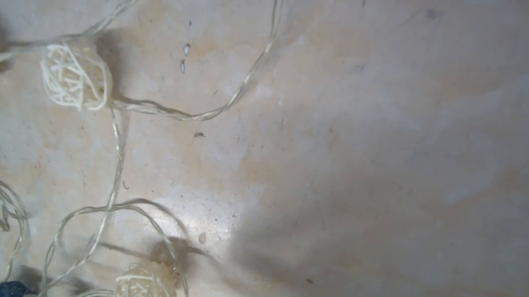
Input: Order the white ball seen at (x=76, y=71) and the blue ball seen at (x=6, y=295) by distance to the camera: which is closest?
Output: the white ball
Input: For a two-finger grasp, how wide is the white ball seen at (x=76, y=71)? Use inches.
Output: 1.1 inches
